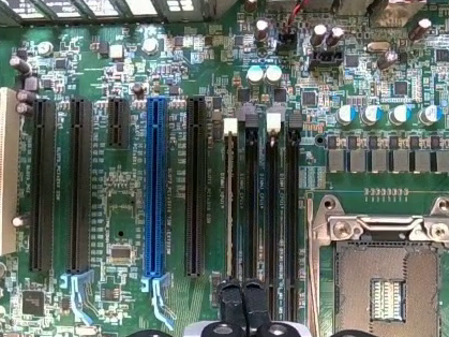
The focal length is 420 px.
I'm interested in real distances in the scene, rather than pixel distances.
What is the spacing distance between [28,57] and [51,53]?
1.4 centimetres

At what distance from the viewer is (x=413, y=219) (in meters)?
0.21

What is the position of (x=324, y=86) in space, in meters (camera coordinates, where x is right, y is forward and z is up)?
(0.051, 0.219, 0.042)

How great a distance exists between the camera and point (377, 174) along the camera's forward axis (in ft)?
0.70

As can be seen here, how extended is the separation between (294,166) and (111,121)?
95mm

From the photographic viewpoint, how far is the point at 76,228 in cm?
21.1

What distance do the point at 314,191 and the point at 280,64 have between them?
68mm

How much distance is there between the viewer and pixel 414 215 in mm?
212

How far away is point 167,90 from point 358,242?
0.12 metres

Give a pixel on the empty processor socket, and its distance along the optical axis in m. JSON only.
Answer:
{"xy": [390, 285], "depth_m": 0.210}

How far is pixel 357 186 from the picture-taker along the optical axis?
0.21 meters

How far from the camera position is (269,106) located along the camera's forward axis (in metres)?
0.22

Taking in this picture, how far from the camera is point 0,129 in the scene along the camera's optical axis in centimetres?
21.0

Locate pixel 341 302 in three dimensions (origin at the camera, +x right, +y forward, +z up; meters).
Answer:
(0.058, 0.209, -0.066)

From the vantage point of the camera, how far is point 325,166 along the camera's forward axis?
8.49 inches
